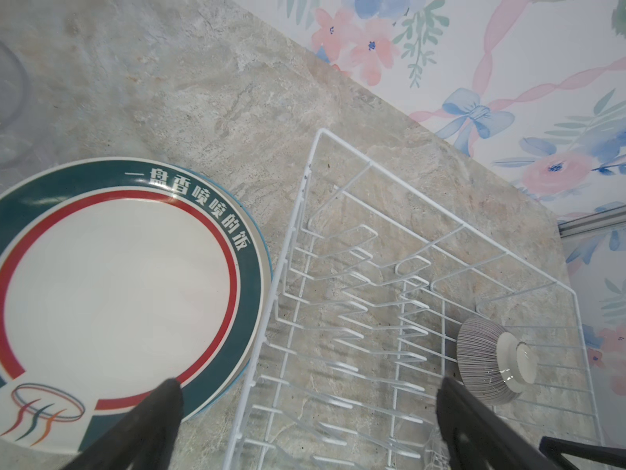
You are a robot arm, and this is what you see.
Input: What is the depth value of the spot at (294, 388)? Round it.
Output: 0.28 m
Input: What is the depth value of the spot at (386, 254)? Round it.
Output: 0.40 m
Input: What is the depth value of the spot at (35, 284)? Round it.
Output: 0.18 m
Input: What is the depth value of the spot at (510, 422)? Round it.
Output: 0.42 m
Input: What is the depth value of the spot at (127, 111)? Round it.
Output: 0.28 m
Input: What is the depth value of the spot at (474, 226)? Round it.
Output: 0.53 m
